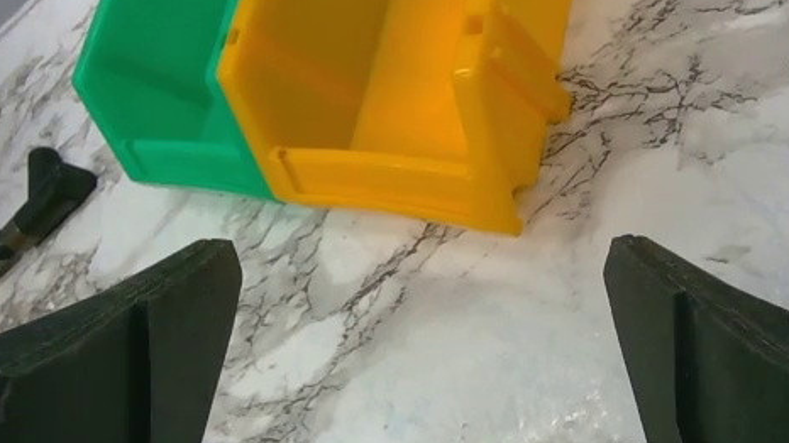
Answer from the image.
Operator: Are the gripper's fingertips right or left of the paired green bin at (x=146, y=83) from this viewpoint? Return JSON.
Robot: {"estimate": "right"}
Operator: Horizontal position check: is the yellow bin at (x=395, y=46) right or left of the paired green bin at (x=146, y=83) in the image? Return JSON.
Robot: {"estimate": "right"}
Operator: Would the fingertips end up beyond the yellow bin at (x=395, y=46) if the gripper moved forward exactly 100 millimeters? Return JSON.
Robot: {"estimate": false}
